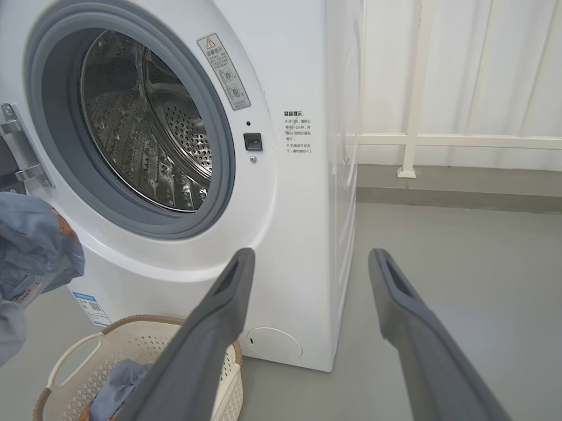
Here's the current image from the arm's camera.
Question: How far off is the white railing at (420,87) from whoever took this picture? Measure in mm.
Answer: approx. 894 millimeters

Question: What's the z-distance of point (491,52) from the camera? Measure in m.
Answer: approx. 0.827 meters

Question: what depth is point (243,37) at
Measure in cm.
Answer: approx. 27.2 centimeters

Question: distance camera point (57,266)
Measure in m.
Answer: approx. 0.289 meters

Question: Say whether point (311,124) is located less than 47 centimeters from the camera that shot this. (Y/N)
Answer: Y

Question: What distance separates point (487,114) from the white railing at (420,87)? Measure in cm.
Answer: approx. 26.0 centimeters

